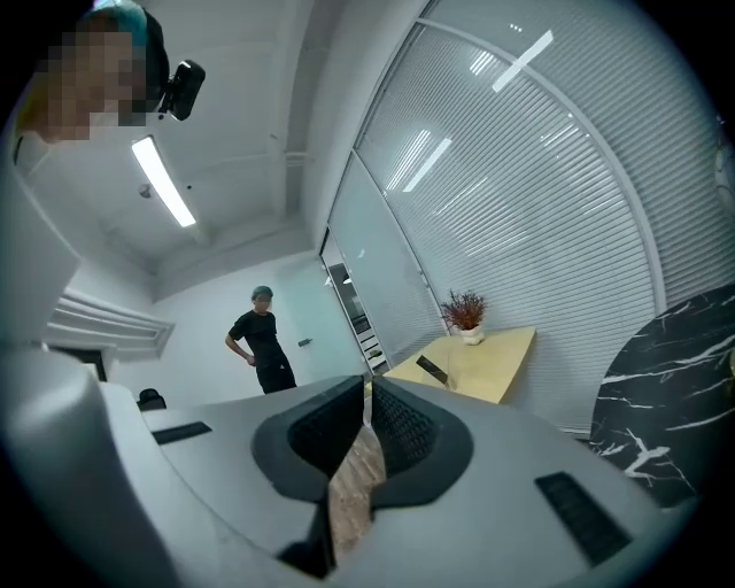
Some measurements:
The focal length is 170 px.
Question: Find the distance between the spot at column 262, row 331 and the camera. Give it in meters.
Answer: 1.523 m

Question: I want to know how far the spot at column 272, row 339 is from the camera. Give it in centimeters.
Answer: 158.7 cm

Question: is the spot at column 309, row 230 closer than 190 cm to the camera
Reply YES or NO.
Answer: NO

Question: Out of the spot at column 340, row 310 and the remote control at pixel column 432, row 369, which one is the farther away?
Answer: The spot at column 340, row 310

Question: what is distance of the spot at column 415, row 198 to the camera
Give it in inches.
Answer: 37.8 in

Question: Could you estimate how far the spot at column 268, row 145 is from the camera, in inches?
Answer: 63.5 in

